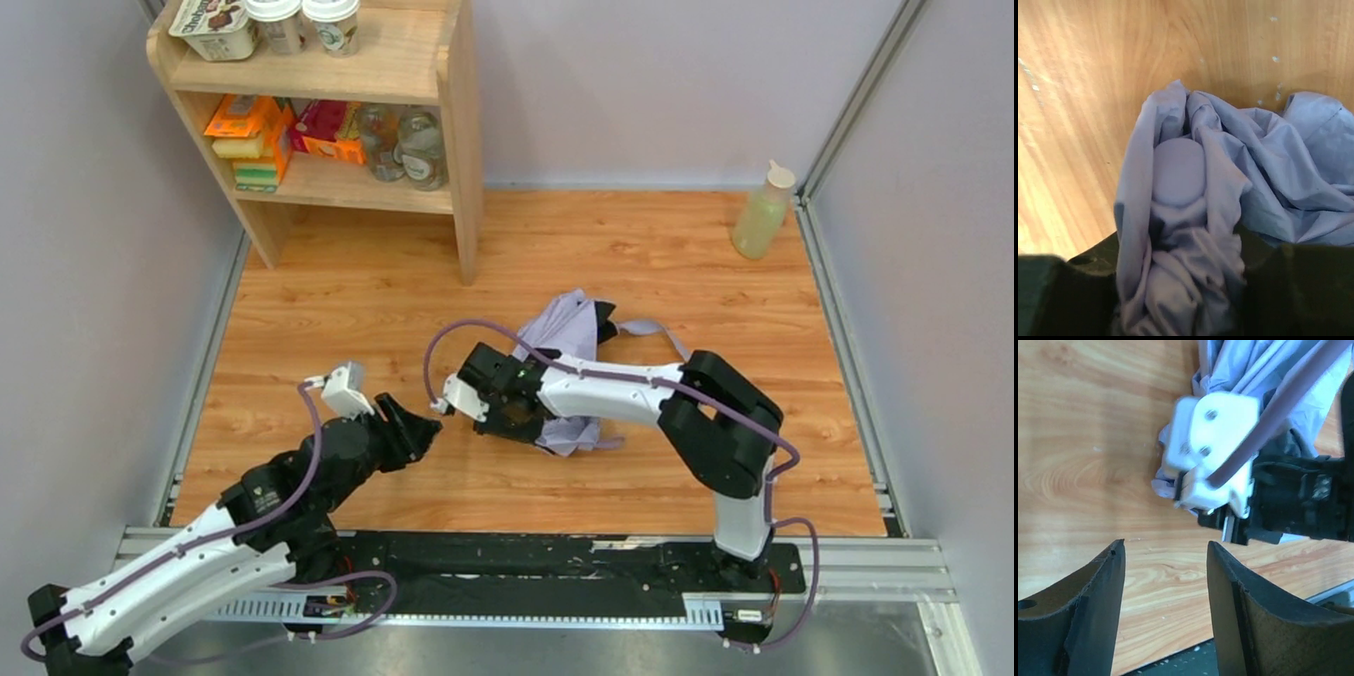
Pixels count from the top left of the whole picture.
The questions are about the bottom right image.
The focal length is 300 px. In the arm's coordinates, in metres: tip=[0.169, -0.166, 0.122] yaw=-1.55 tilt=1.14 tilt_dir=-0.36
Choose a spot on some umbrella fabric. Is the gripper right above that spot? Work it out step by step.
Umbrella fabric: at (1237, 364)
Where the gripper would land: (1068, 544)
Gap right in the picture ≈ 0.130 m
Gap up in the picture ≈ 0.174 m
Picture right, in the arm's axes = (cos(yaw), sin(yaw)) = (cos(-1.55), sin(-1.55)) = (0.021, -1.000)
Picture up, in the arm's axes = (-sin(yaw), cos(yaw)) = (1.000, 0.021)
Move = gap right × picture right + gap up × picture up = 0.130 × (0.021, -1.000) + 0.174 × (1.000, 0.021) = (0.177, -0.126) m
Target = tip + move = (0.169, -0.166) + (0.177, -0.126) = (0.346, -0.292) m
Length of the move = √(0.177² + (-0.126)²) = 0.217 m
Lined up (within 0.02 m)? 0.217 ≥ 0.02, so no
